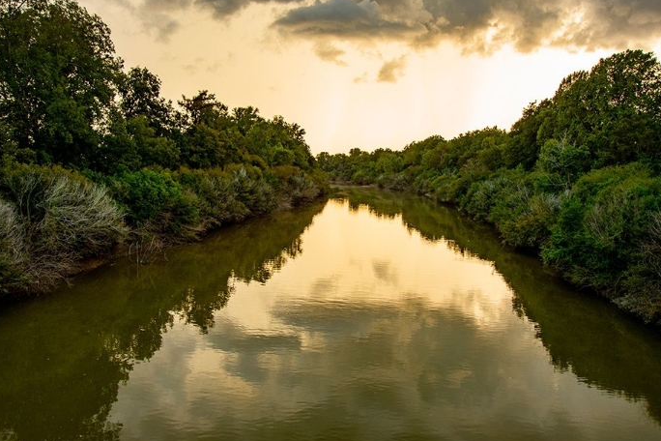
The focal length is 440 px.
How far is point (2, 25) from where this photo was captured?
69.0 ft

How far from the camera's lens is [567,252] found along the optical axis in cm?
1774

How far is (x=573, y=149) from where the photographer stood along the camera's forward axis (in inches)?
1224

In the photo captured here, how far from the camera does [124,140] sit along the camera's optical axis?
25.3 metres

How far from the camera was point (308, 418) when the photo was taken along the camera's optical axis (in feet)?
29.1

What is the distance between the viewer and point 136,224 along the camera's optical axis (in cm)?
2251

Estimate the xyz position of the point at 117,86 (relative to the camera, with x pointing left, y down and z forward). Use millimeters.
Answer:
(15179, -9533, 31456)

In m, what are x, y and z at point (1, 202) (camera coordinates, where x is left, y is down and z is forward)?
(10.52, -0.57, 14.11)

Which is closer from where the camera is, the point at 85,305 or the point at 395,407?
the point at 395,407

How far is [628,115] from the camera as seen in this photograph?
29.0m

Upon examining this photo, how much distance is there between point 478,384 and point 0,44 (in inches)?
974

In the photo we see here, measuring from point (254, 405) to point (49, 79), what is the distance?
19913 mm

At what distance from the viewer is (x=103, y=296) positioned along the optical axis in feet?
52.3

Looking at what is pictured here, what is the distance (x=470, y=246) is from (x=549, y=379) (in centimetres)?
1795

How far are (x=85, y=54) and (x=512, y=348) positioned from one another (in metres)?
25.0

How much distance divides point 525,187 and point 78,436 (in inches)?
1210

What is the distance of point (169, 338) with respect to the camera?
12.7 meters

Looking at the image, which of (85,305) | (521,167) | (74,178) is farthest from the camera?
(521,167)

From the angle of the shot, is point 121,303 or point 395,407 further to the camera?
point 121,303

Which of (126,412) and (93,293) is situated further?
(93,293)

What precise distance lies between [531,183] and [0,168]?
31843mm

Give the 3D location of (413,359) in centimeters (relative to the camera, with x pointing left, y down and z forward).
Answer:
(-215, 360, 1161)

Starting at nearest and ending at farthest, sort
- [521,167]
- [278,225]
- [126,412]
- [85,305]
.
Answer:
1. [126,412]
2. [85,305]
3. [278,225]
4. [521,167]
